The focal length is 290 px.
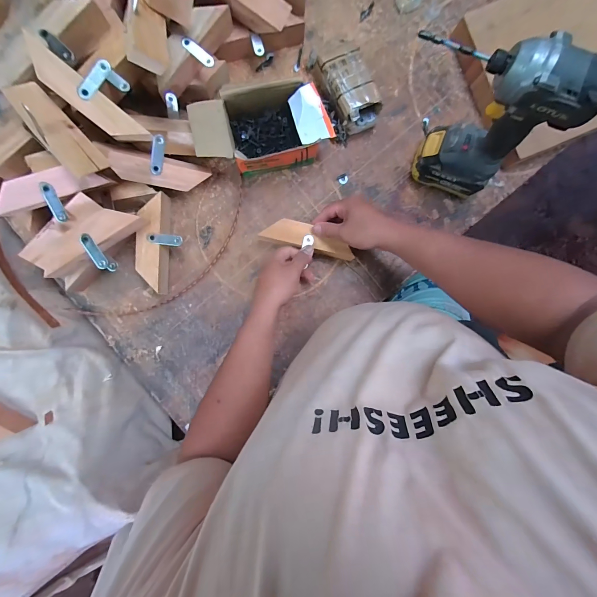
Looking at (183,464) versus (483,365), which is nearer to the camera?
(483,365)

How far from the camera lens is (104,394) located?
1.585ft

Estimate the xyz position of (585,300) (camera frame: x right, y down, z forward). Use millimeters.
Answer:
(260, 2, 266)

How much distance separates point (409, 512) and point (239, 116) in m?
0.54

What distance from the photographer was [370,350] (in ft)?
0.88

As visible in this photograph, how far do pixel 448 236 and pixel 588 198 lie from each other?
5.540 feet

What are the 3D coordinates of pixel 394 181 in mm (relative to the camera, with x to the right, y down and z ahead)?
(169, -207, 518)

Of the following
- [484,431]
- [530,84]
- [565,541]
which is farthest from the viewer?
[530,84]

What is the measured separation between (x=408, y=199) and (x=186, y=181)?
1.222ft

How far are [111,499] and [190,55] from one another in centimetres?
64.2

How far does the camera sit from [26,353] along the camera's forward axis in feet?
1.50

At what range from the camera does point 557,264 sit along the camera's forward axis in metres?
0.30

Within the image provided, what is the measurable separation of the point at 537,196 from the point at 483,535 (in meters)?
1.73

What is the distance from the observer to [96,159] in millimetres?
382

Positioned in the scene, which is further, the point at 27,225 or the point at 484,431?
the point at 27,225

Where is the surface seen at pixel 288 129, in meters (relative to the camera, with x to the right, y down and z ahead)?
(-0.017, -0.276, 0.480)

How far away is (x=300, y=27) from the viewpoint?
0.48m

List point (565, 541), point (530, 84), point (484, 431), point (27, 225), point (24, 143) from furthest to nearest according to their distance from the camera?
point (27, 225)
point (24, 143)
point (530, 84)
point (484, 431)
point (565, 541)

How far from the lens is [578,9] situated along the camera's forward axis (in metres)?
0.47

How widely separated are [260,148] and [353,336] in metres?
0.36

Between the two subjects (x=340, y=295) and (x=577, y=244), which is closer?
(x=340, y=295)

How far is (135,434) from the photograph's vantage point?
0.48 meters

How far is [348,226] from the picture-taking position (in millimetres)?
420
